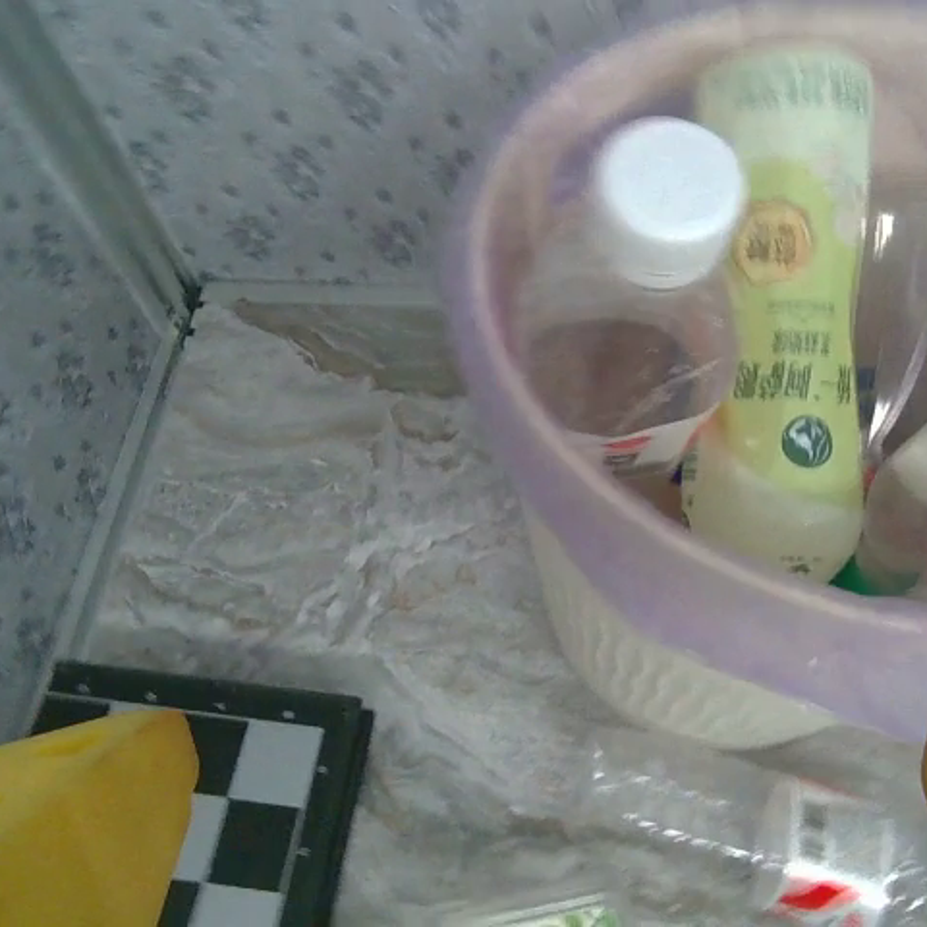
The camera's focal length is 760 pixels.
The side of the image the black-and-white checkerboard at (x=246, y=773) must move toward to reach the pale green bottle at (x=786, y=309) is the right.
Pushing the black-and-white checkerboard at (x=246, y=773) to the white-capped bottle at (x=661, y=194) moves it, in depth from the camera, closer
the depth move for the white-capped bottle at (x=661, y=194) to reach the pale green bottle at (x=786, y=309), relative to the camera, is farther
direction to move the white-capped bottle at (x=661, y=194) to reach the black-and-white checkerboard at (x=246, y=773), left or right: left
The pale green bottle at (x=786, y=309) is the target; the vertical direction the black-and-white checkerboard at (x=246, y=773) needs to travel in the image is up.
